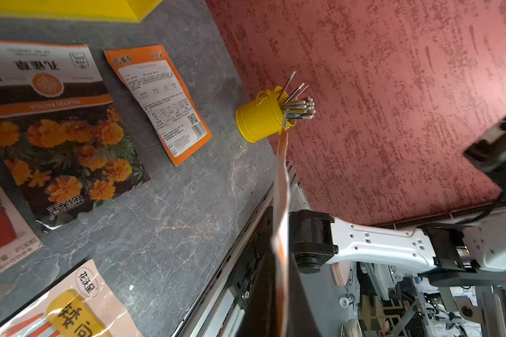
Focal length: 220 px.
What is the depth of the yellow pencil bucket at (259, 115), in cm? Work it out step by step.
Physical size ≈ 8.5 cm
Opposite edges: (256, 98), (270, 134)
Size in the image = √((270 - 256)² + (134 - 98)²) = 39 px
Distance from the camera = focal length · physical size / size in the image = 220 · 8.5 / 39 = 47.9 cm
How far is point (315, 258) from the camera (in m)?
0.354
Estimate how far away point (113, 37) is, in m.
0.317
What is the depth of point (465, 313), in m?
0.595
